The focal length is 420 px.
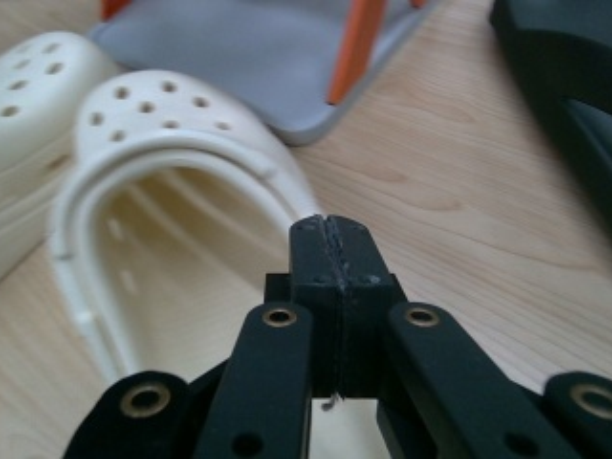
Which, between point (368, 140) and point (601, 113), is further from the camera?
point (368, 140)

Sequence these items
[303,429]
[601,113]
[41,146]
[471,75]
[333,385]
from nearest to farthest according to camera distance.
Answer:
1. [303,429]
2. [333,385]
3. [601,113]
4. [41,146]
5. [471,75]

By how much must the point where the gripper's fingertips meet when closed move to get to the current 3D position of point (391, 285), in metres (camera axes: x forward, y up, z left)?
(-0.032, -0.002, -0.012)

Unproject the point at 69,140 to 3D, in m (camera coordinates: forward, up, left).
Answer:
(0.232, 0.051, 0.136)

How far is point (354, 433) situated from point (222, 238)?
0.390 feet

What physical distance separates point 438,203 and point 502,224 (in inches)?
1.26

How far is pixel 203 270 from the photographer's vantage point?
221mm

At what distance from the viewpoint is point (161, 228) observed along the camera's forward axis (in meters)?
0.238

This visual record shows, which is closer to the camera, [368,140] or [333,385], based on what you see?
[333,385]

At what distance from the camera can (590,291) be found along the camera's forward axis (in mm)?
187

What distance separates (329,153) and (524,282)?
12.5 cm

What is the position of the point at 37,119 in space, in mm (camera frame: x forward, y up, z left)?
(218, 60, 145)

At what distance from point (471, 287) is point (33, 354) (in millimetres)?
223

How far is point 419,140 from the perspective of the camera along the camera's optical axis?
0.246m

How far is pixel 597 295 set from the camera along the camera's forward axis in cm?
18.6

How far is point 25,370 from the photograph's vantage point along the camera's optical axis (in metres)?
0.206

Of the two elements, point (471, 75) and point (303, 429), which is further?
point (471, 75)

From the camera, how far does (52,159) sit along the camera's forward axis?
0.229 metres

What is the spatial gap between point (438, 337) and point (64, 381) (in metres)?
0.201

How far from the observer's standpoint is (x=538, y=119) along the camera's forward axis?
23.6cm

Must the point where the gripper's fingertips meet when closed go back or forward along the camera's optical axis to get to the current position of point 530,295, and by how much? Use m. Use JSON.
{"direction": "forward", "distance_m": 0.077}

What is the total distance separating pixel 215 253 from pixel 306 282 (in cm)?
15.2

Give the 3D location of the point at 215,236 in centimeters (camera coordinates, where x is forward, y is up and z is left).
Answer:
(23.1, -0.4, 5.1)

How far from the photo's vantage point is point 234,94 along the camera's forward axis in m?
0.275

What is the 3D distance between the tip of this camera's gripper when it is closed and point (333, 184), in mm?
130

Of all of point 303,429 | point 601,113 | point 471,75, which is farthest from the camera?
point 471,75

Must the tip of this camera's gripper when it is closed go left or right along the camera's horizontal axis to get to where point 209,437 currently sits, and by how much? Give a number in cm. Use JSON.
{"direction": "left", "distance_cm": 1.6}
